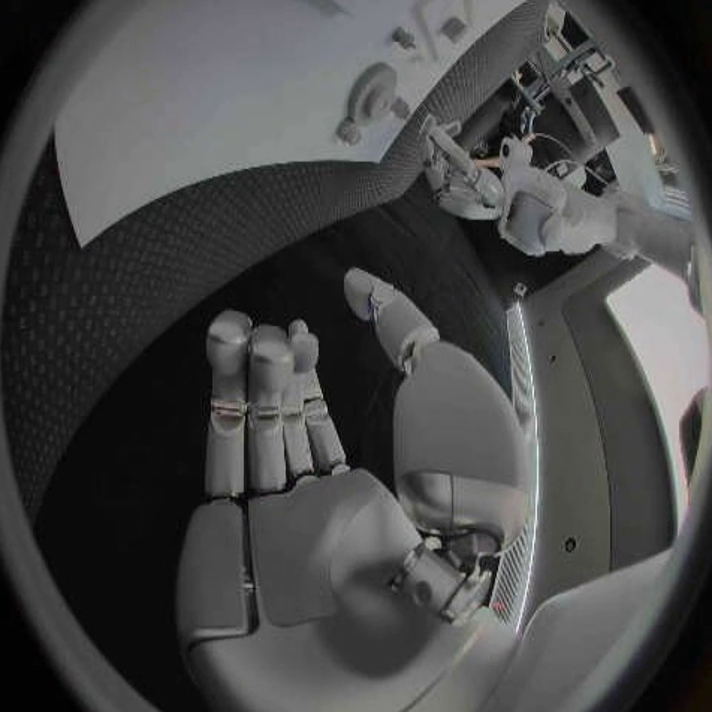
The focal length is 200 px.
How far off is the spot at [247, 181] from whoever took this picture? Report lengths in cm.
13.4 centimetres

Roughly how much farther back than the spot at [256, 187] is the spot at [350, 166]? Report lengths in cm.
9.9 centimetres

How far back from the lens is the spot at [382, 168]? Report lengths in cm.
32.9 centimetres

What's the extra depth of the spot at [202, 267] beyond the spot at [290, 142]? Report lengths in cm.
2.5 centimetres

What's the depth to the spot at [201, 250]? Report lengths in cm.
14.2 centimetres

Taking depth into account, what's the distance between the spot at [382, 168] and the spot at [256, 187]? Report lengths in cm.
28.8 centimetres

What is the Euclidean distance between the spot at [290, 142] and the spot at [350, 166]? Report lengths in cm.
14.5 centimetres

